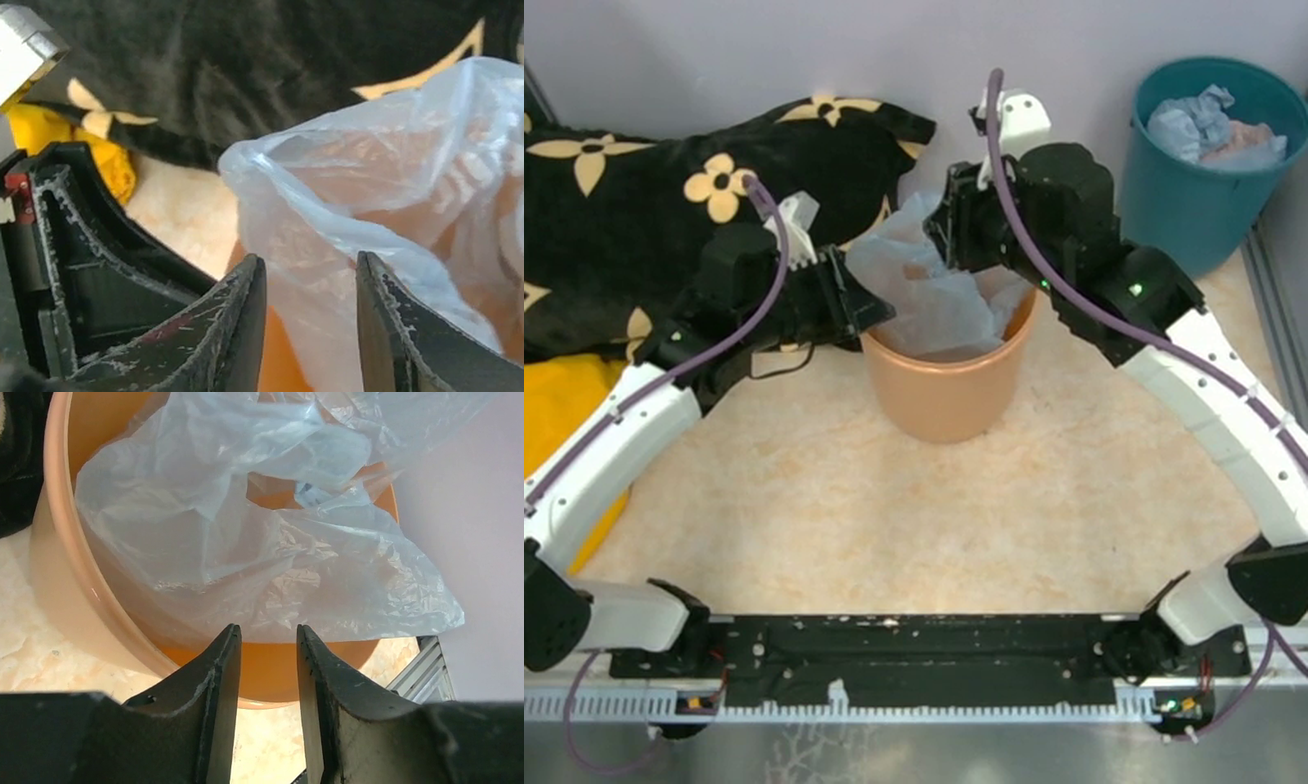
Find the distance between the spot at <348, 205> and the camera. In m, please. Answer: 0.277 metres.
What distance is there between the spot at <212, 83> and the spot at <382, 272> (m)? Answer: 0.433 metres.
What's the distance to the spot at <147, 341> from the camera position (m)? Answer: 0.089 metres.
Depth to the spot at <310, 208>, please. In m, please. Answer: 0.239 metres.
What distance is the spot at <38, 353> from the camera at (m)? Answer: 0.228 metres.
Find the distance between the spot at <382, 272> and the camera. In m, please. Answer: 0.121 metres.
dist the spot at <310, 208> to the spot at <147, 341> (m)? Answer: 0.156 metres.
